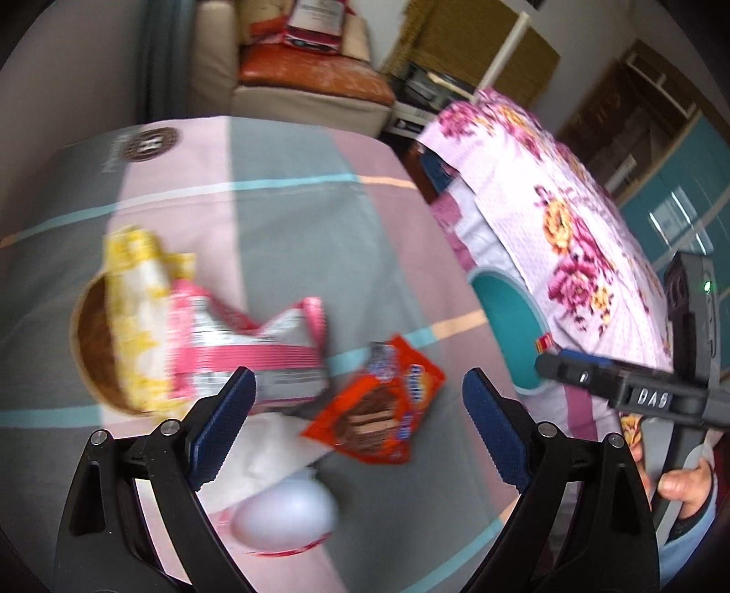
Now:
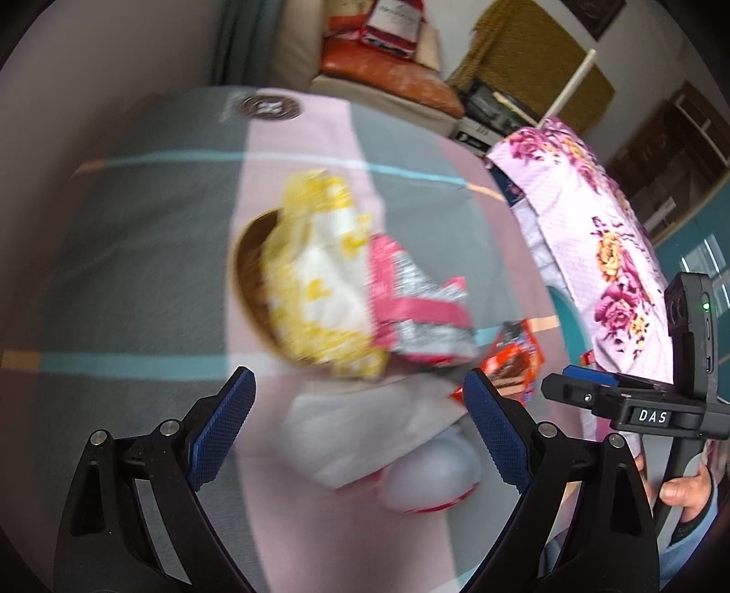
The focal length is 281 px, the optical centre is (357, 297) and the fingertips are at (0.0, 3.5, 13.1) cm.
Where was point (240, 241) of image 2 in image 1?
[82, 307]
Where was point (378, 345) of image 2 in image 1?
[181, 396]
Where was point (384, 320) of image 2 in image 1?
[181, 372]
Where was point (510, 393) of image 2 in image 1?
[376, 430]
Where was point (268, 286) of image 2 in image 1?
[114, 342]
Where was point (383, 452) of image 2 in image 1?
[226, 493]
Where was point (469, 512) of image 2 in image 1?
[344, 548]
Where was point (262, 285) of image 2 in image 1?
[110, 341]
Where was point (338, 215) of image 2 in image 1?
[141, 269]
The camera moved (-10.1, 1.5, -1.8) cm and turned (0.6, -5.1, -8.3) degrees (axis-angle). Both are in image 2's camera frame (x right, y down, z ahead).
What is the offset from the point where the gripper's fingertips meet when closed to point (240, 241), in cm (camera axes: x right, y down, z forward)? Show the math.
In image 1: (82, 307)
Lens distortion: too large to triangulate
Estimated depth ≈ 14.7 cm
Right of the camera ≈ -6.6 cm
Down from the camera ≈ -3.2 cm
From the fingertips = (right, down, depth) - fingertips = (-6.6, -3.2, 14.7) - (0.0, 3.5, 13.1) = (-6.6, -6.7, 1.6) cm
Between the fingers? no
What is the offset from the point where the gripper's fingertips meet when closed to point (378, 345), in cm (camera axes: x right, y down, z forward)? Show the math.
In image 1: (181, 396)
Lens distortion: too large to triangulate
Estimated depth ≈ 14.6 cm
Right of the camera = (x - centre x) * depth / focal length = (378 - 357) * 14.6 / 281 = 1.1 cm
Down from the camera = (y - centre y) * depth / focal length = (345 - 297) * 14.6 / 281 = 2.5 cm
From the fingertips = (right, down, depth) - fingertips = (1.1, 2.5, 14.6) - (0.0, 3.5, 13.1) = (1.1, -1.0, 1.5) cm
Between the fingers? no
